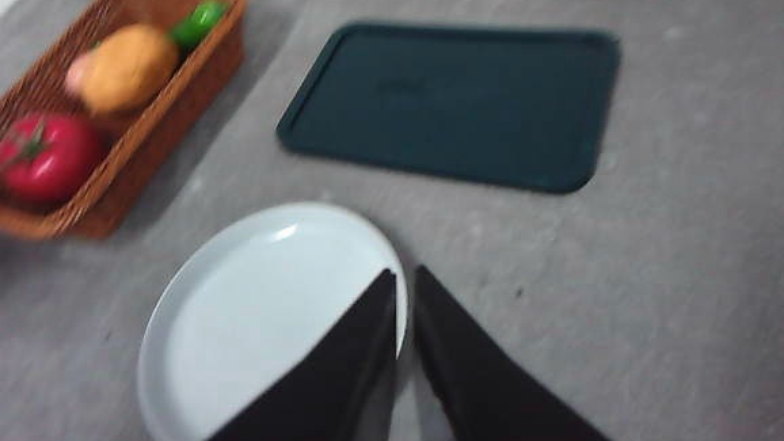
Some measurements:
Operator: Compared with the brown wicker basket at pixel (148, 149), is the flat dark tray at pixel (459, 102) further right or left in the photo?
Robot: Right.
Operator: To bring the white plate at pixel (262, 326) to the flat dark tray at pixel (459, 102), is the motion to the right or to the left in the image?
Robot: Right.
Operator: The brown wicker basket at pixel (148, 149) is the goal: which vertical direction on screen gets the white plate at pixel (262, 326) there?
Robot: Up.
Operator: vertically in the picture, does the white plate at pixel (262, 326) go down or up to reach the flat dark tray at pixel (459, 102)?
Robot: Up.
